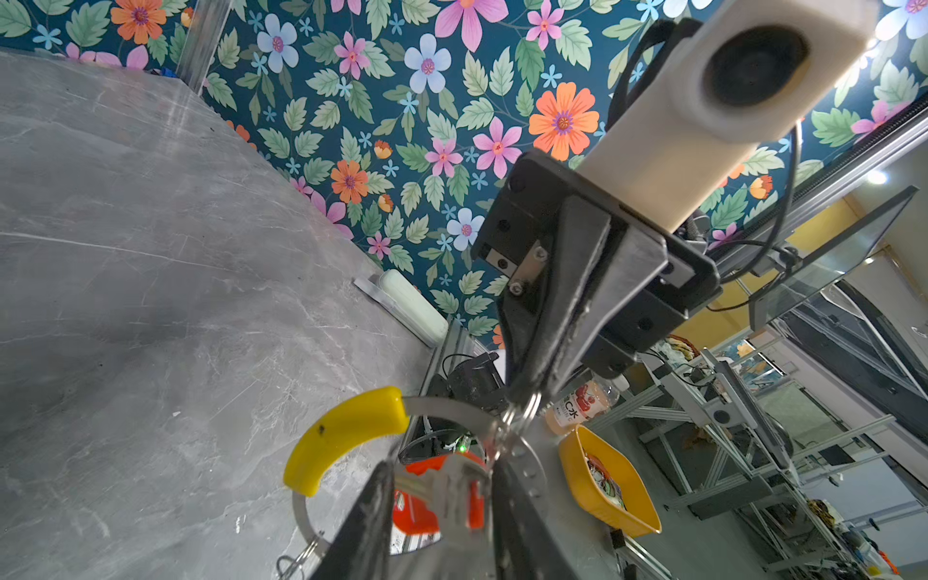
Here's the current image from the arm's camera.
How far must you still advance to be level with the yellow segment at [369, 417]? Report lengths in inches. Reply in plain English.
Close to 0.8 in.
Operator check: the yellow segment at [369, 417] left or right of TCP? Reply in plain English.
For the yellow segment at [369, 417], it's left.
